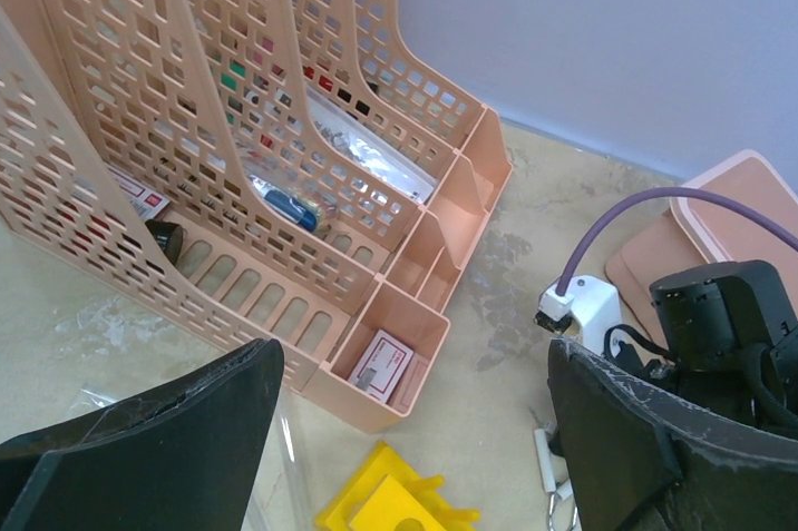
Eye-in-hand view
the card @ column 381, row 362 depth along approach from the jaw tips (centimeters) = 13.6
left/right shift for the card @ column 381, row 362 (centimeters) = left: 4.1
